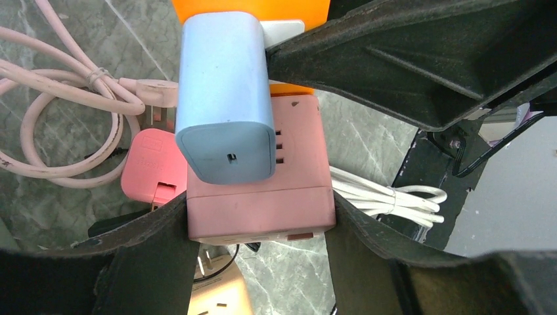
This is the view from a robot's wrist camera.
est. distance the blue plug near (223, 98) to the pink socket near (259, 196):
1.8 inches
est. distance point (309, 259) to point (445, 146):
8.5 inches
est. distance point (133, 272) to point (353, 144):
10.6 inches
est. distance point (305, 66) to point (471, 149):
13.7 inches
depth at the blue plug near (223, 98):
3.2 inches
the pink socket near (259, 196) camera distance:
4.3 inches
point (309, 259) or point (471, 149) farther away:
point (471, 149)
